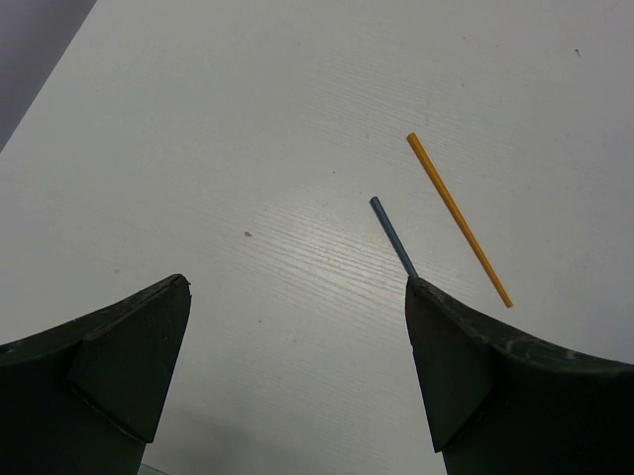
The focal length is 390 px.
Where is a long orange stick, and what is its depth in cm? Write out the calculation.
Position in the image: (412, 139)
Edge pixels: (410, 135), (511, 306)
Apparent span = sqrt((511 - 410)**2 + (306 - 135)**2) = 199 px
Actual span ~ 18.7 cm
Depth = focal length * actual span / apparent span = 390 * 18.7 / 199 = 36.6 cm
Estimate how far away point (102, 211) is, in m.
0.359
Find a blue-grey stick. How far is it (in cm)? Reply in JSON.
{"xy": [374, 202], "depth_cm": 36.8}
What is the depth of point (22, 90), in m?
0.394
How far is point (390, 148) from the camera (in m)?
0.385
